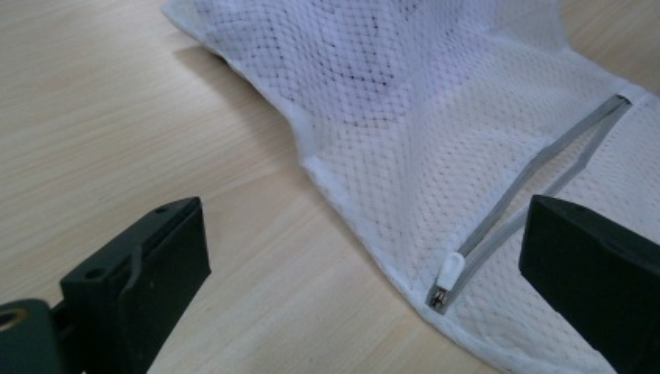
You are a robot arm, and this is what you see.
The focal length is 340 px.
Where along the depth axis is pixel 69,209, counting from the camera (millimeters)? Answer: 190 millimeters
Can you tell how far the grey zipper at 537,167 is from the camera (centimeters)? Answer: 23.1 centimeters
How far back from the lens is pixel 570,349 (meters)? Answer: 0.170 meters
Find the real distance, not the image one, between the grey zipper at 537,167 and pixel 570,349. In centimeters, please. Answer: 11.5 centimeters
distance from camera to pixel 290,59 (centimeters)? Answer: 21.4 centimeters
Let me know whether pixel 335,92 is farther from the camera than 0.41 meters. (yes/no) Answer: no
